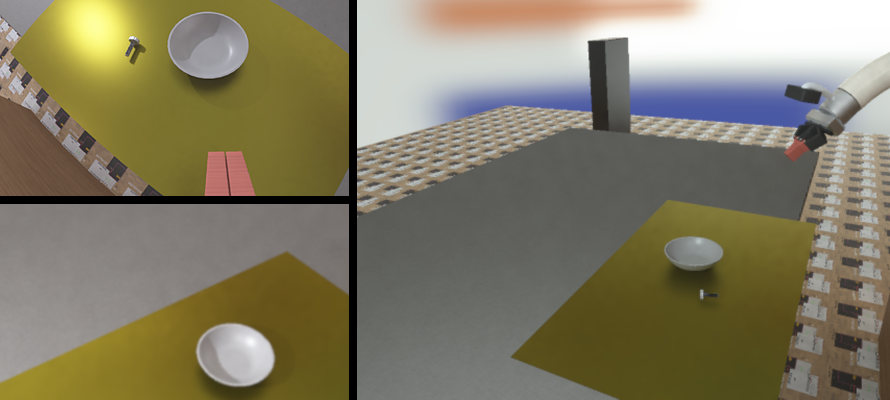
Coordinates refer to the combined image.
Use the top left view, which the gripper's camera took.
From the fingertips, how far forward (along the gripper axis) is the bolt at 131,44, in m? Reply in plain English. The approach depth from the fingertips to the bolt at 131,44 is about 0.30m.
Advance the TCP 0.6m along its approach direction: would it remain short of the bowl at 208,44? no
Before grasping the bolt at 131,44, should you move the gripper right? no
